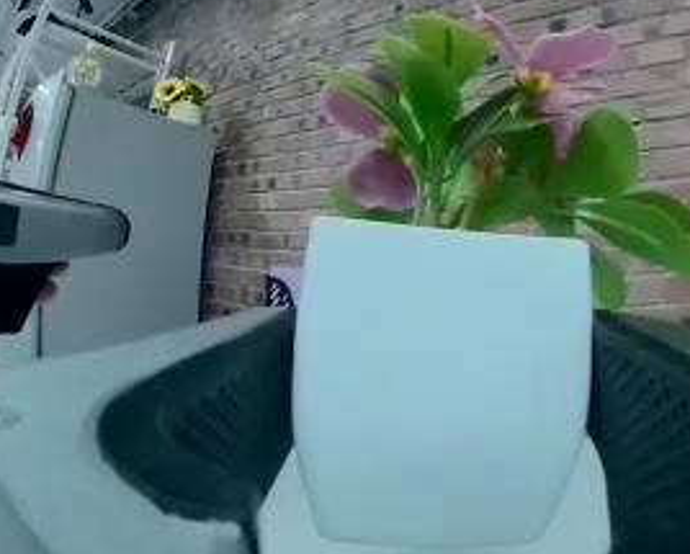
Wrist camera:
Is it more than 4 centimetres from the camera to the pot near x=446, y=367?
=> Yes
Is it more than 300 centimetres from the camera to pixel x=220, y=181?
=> No
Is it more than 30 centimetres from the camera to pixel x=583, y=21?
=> Yes
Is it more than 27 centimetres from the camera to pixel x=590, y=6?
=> Yes
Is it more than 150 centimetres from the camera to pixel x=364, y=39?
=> No
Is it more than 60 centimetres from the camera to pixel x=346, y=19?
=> Yes
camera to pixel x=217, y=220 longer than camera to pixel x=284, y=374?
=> Yes
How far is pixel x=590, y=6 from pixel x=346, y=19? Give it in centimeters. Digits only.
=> 74.6
